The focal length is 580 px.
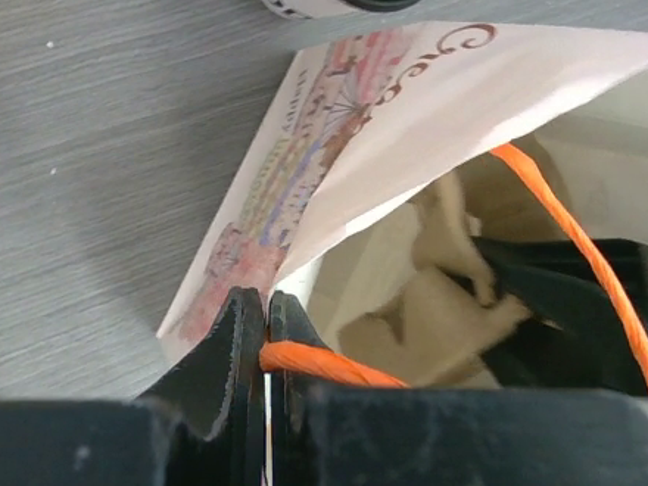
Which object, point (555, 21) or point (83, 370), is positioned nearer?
point (83, 370)

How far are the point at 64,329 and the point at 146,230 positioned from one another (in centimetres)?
7.9

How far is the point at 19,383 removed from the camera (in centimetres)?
34.1

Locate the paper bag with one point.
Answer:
(393, 77)

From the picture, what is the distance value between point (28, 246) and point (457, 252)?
0.244m

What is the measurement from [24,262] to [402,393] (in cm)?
34.8

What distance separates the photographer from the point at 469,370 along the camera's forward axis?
0.257m

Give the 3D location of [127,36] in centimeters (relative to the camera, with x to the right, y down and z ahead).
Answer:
(-11.7, -12.4, 33.3)

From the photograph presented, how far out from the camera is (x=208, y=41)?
35.3cm

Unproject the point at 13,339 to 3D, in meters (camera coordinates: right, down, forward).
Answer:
(-0.187, 0.058, 0.336)

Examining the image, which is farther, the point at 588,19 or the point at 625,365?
the point at 588,19

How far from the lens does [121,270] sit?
35.5 cm

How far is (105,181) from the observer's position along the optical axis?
342 millimetres

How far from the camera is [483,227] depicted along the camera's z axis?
28.2cm

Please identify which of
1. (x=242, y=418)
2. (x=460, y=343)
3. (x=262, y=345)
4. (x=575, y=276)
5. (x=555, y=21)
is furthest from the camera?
(x=555, y=21)

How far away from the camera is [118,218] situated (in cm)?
34.9

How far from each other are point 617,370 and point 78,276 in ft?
0.946

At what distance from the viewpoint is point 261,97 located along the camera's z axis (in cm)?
37.3
